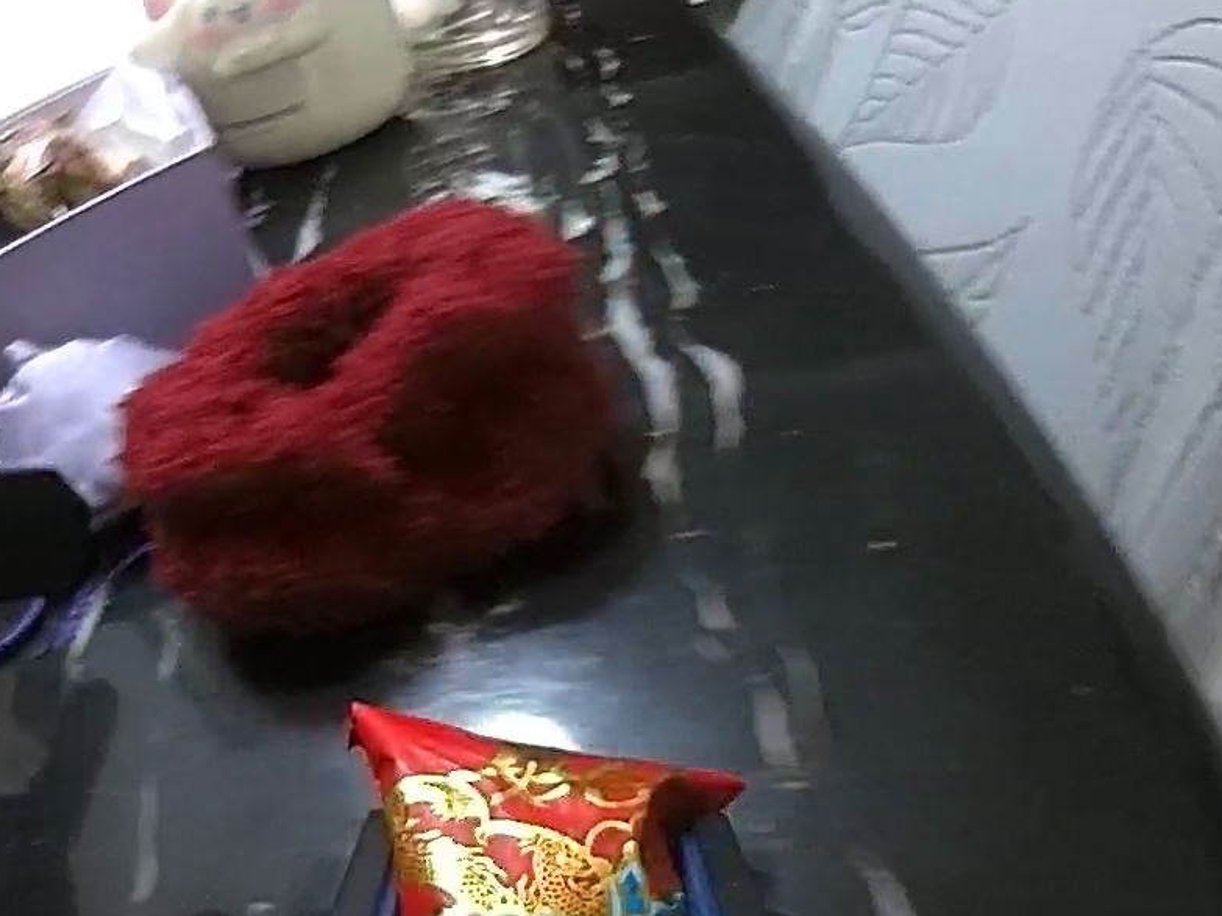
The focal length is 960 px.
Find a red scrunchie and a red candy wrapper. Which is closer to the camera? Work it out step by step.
Red scrunchie: pixel (398, 411), depth ≈ 16.2 cm
Red candy wrapper: pixel (537, 882), depth ≈ 9.8 cm
Depths: 9.8 < 16.2
Closer to the camera: red candy wrapper
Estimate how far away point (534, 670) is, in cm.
16.9
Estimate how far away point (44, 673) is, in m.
0.194
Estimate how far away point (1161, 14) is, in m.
0.238
